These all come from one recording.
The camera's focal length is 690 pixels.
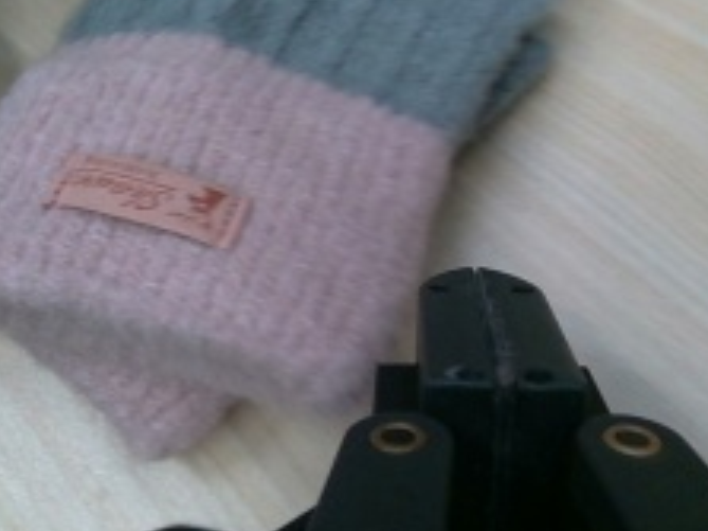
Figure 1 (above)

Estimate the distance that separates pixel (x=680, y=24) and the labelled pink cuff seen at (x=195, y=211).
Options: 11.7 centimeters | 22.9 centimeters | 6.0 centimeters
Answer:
11.7 centimeters
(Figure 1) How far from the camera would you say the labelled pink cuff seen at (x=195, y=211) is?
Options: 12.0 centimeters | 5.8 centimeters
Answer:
12.0 centimeters
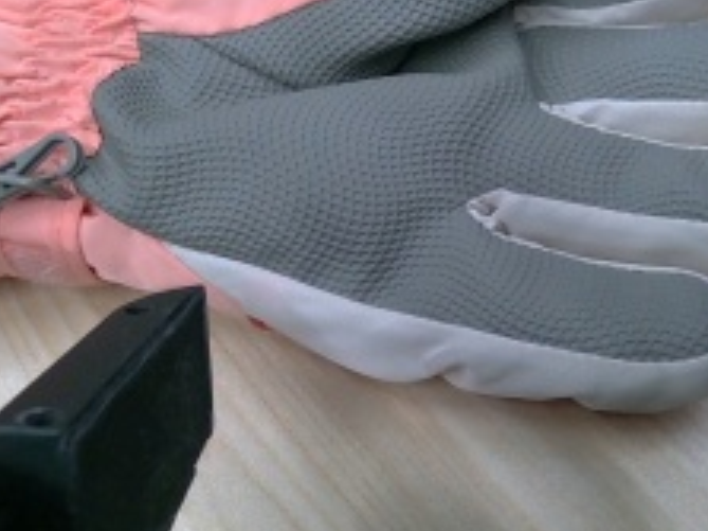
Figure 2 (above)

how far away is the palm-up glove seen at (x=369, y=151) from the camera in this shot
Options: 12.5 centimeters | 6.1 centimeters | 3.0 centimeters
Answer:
12.5 centimeters
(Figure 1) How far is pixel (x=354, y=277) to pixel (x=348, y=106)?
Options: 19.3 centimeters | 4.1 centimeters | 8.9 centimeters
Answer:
4.1 centimeters
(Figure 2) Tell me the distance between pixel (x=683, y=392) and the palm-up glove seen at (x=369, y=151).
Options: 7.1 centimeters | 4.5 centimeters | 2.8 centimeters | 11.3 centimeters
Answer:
7.1 centimeters
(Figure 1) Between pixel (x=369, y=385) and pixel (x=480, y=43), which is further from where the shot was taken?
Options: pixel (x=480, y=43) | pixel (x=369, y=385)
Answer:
pixel (x=480, y=43)
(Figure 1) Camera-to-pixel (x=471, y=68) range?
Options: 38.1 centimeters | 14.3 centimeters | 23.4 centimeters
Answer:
14.3 centimeters
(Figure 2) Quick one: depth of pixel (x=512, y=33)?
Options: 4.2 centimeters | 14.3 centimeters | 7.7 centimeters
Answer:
14.3 centimeters
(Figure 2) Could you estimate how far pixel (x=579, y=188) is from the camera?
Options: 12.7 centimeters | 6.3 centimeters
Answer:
12.7 centimeters
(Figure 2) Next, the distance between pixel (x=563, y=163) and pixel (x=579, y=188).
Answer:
0.6 centimeters
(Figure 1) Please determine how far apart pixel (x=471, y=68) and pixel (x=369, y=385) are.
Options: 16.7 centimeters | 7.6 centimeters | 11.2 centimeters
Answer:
7.6 centimeters
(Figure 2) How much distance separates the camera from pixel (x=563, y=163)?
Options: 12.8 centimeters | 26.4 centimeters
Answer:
12.8 centimeters
